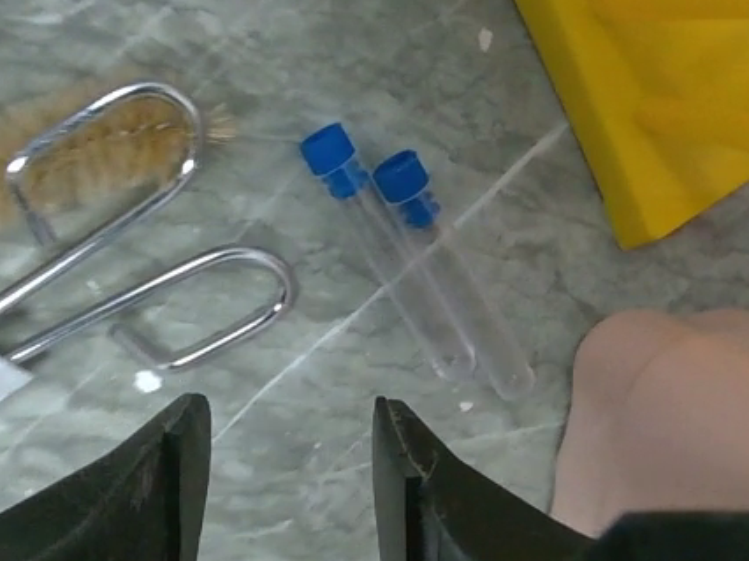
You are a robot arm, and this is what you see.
Q: If the gripper's fingertips can go 2 in, is the blue cap located at (401,178) too far away to reach in a straight line? Return a boolean.
A: true
Q: Suppose the gripper extends 1.4 in forward. Do the fingertips end up short of the point level with the blue-capped tube located at (329,152)? Return a boolean.
A: true
